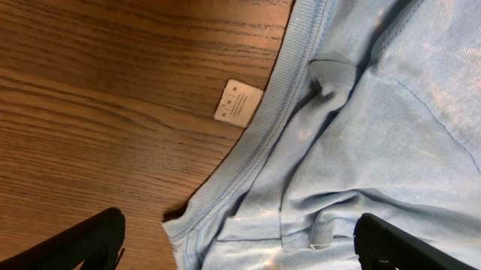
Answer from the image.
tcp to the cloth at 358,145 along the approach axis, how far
about 8 cm
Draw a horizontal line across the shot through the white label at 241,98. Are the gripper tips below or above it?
below
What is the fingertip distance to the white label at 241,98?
about 8 cm
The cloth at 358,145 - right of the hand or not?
yes
